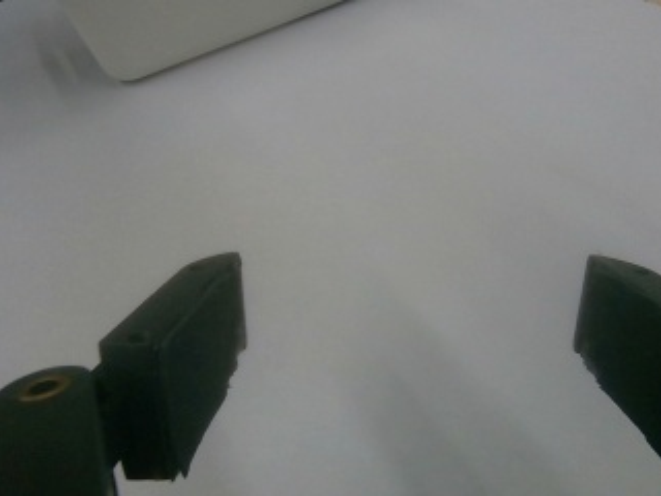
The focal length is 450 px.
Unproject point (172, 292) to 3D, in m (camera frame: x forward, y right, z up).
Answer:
(0.082, -0.028, -0.008)

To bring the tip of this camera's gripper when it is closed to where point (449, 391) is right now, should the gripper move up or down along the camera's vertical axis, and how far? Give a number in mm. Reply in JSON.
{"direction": "down", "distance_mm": 50}

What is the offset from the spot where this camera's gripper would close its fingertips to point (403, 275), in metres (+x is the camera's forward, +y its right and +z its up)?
(0.096, 0.016, -0.006)

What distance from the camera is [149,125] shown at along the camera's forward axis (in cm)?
30.5

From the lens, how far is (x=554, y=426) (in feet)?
0.516

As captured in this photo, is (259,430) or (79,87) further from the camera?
(79,87)

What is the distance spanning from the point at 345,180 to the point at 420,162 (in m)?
0.043

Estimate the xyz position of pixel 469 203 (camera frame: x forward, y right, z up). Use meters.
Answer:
(0.227, 0.072, 0.023)

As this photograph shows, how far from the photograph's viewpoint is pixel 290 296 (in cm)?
20.9

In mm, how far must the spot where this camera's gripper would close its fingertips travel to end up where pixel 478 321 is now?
92

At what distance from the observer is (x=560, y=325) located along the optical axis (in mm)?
179

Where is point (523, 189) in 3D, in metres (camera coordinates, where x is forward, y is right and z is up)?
(0.227, 0.101, 0.031)

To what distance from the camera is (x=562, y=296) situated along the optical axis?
0.610 feet

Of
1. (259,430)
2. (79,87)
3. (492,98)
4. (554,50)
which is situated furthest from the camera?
(79,87)

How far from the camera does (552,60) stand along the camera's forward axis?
290mm

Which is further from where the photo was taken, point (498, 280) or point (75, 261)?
point (75, 261)

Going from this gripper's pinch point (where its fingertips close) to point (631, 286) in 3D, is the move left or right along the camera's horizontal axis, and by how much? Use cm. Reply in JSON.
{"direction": "right", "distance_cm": 3.7}

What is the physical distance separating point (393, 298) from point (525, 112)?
5.96 inches

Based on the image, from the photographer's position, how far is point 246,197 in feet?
0.829

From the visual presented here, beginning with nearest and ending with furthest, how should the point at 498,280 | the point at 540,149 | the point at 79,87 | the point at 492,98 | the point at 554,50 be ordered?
the point at 498,280 < the point at 540,149 < the point at 492,98 < the point at 554,50 < the point at 79,87

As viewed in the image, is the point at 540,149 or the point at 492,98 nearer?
the point at 540,149

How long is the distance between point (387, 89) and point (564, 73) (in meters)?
0.117

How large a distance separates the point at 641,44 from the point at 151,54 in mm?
340

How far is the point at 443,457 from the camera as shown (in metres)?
0.158

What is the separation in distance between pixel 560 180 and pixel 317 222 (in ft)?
0.424

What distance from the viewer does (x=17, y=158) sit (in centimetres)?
30.1
